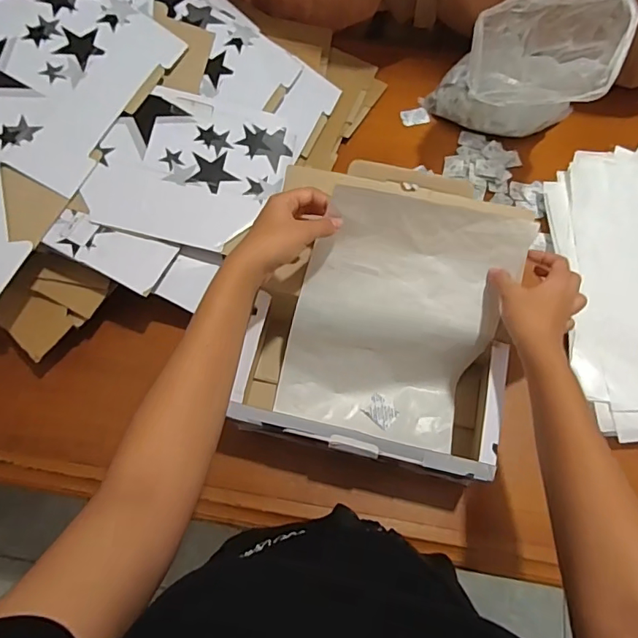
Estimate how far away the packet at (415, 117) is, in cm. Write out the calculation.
Edges: (401, 120), (429, 114)
Real size ≈ 4.5 cm
Size in the image = sqrt((429 - 401)^2 + (120 - 114)^2) = 29 px
Focal length ≈ 490 px
Depth = focal length * real size / size in the image = 490 * 4.5 / 29 = 76.0 cm
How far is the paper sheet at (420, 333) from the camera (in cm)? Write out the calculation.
Edges: (436, 199), (375, 438)
Real size ≈ 27.9 cm
Size in the image = sqrt((436 - 375)^2 + (438 - 199)^2) = 247 px
Depth = focal length * real size / size in the image = 490 * 27.9 / 247 = 55.3 cm
